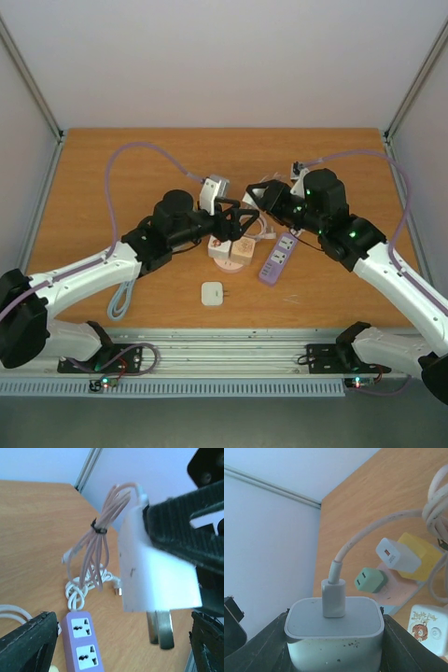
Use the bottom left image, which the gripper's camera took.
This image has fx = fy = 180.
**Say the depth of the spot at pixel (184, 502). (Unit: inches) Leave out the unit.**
2.7

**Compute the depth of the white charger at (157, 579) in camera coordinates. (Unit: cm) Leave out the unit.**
6.6

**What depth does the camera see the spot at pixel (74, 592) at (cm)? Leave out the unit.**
38.1

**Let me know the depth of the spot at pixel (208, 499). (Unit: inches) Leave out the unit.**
2.7

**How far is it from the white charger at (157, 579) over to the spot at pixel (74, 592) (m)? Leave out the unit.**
0.334

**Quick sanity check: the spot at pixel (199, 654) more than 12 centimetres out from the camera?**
no

